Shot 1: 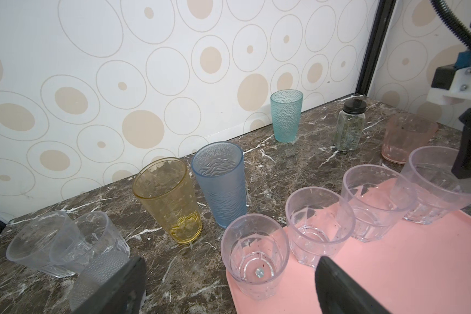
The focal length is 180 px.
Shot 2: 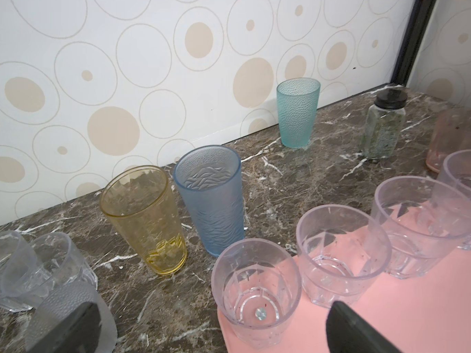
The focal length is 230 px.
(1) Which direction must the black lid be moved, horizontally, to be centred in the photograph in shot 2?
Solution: Left
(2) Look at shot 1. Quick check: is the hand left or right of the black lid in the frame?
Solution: Left
